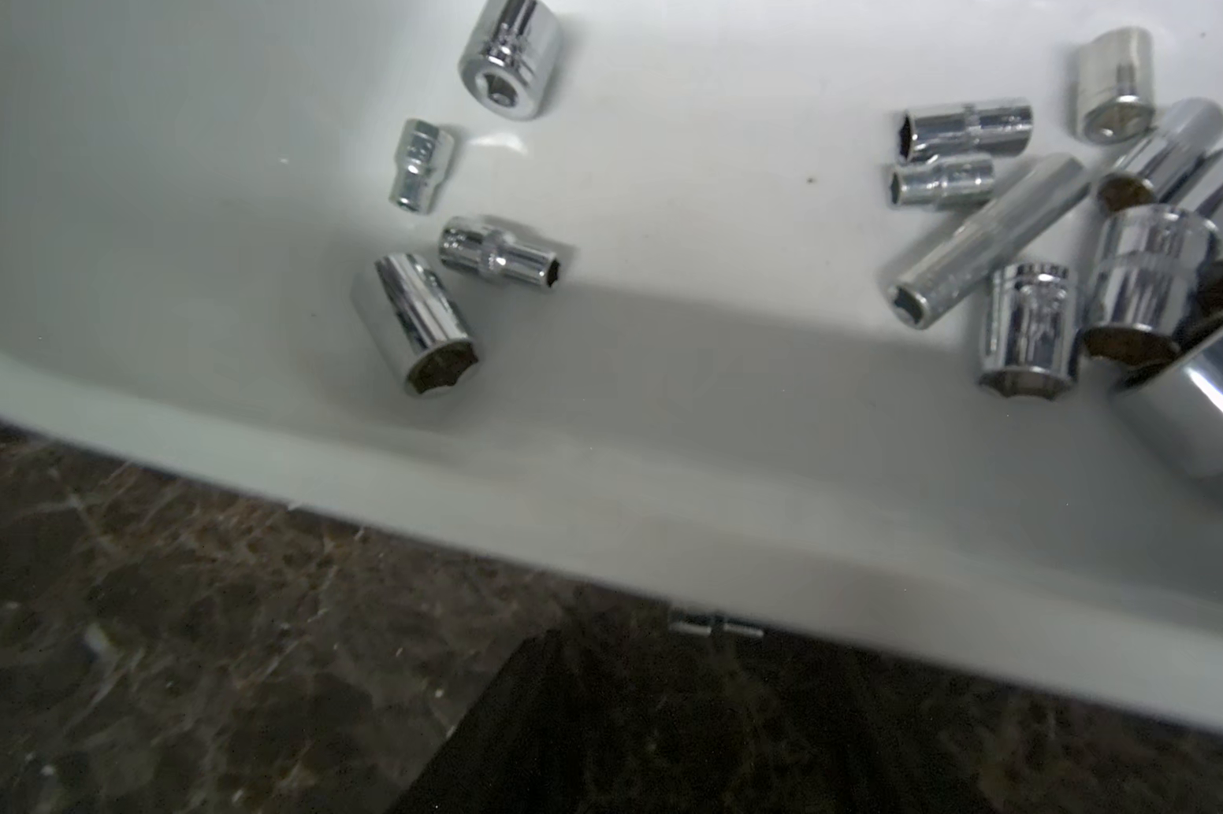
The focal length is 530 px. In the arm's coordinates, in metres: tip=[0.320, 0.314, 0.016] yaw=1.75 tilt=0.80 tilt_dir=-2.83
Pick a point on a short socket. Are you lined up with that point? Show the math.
Short socket: pixel (506, 68)
Spot straight below the gripper: (691, 650)
Gap right in the image ≈ -0.043 m
Gap up in the image ≈ 0.117 m
Image right, in the arm's axes = (cos(yaw), sin(yaw)) = (cos(1.75), sin(1.75)) = (-0.178, 0.984)
Image up, in the arm's axes = (-sin(yaw), cos(yaw)) = (-0.984, -0.178)
Move = gap right × image right + gap up × image up = -0.043 × (-0.178, 0.984) + 0.117 × (-0.984, -0.178) = (-0.107, -0.063) m
New position = tip + move = (0.320, 0.314) + (-0.107, -0.063) = (0.213, 0.251) m
Distance to move = √((-0.107)² + (-0.063)²) = 0.124 m
Lined up (within 0.02 m)? 0.124 ≥ 0.02, so no
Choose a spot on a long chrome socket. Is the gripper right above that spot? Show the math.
Long chrome socket: pixel (957, 264)
Spot straight below the gripper: (691, 650)
Gap right in the image ≈ 0.055 m
Gap up in the image ≈ 0.067 m
Image right, in the arm's axes = (cos(yaw), sin(yaw)) = (cos(1.75), sin(1.75)) = (-0.178, 0.984)
Image up, in the arm's axes = (-sin(yaw), cos(yaw)) = (-0.984, -0.178)
Move = gap right × image right + gap up × image up = 0.055 × (-0.178, 0.984) + 0.067 × (-0.984, -0.178) = (-0.076, 0.042) m
New position = tip + move = (0.320, 0.314) + (-0.076, 0.042) = (0.244, 0.356) m
Distance to move = √((-0.076)² + 0.042²) = 0.087 m
Lined up (within 0.02 m)? 0.087 ≥ 0.02, so no
